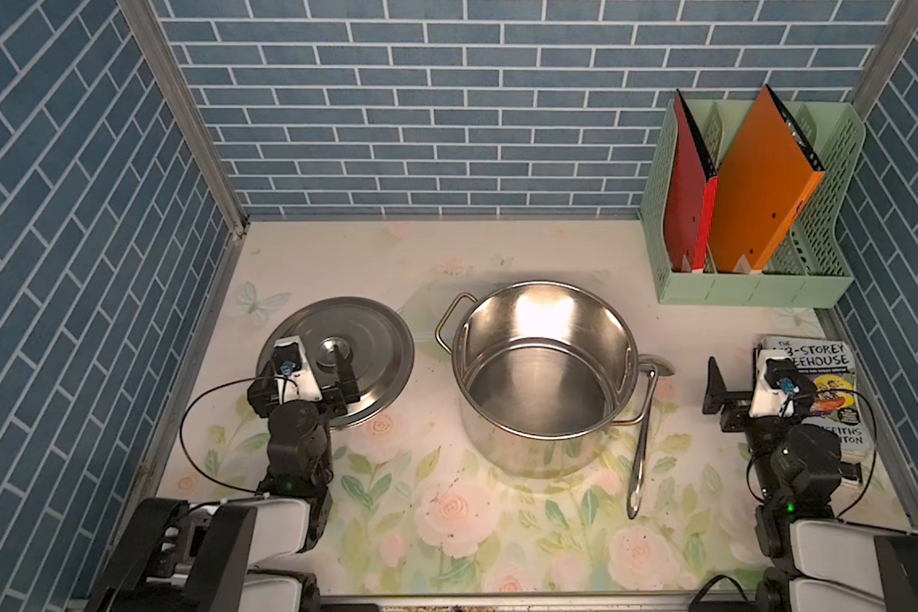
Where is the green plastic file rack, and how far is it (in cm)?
(809, 265), 115.2 cm
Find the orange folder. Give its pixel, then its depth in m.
(762, 185), 1.019 m
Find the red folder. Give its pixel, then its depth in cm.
(689, 209), 103.5 cm
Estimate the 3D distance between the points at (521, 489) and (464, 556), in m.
0.125
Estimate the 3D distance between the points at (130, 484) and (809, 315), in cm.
119.0
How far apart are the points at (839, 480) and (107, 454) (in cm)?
96.6
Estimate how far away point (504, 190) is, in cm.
121.1
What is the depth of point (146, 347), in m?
0.939
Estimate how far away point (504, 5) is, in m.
0.916
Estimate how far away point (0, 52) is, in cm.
66.4
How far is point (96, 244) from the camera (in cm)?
82.6
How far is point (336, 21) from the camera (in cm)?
93.4
